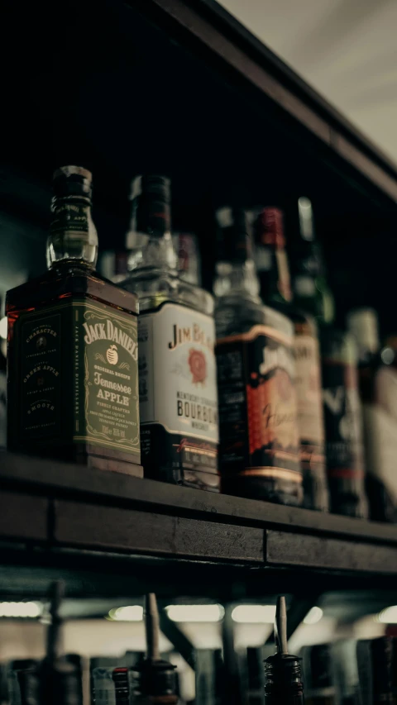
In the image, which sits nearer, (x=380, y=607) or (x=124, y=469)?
(x=124, y=469)

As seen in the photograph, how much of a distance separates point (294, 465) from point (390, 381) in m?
0.39

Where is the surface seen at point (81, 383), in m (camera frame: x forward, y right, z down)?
(0.70, -0.10, 0.03)

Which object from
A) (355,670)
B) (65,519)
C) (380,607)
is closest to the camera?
(65,519)

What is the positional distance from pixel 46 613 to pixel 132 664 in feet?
0.36

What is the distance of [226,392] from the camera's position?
93 centimetres

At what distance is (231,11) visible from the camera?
1020 millimetres

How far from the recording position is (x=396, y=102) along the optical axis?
1.24 m

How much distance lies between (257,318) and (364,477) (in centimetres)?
38

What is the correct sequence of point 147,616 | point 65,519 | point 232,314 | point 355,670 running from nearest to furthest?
point 65,519 → point 147,616 → point 232,314 → point 355,670

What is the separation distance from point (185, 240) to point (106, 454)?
1.40 feet

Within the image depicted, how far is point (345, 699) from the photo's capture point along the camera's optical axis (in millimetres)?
1099

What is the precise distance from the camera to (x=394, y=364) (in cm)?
143

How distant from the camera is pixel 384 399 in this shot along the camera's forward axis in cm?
125

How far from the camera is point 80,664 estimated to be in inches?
27.5

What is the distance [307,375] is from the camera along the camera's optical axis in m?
1.07

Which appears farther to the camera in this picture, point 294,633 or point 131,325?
point 294,633

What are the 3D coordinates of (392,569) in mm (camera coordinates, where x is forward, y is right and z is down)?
(1061, 253, 283)

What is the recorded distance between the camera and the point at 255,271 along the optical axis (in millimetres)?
1128

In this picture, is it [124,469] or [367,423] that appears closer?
[124,469]

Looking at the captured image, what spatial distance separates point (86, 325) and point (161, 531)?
7.6 inches

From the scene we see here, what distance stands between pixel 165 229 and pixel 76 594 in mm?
426

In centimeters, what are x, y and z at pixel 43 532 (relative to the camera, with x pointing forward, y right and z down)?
(60, -11, 13)
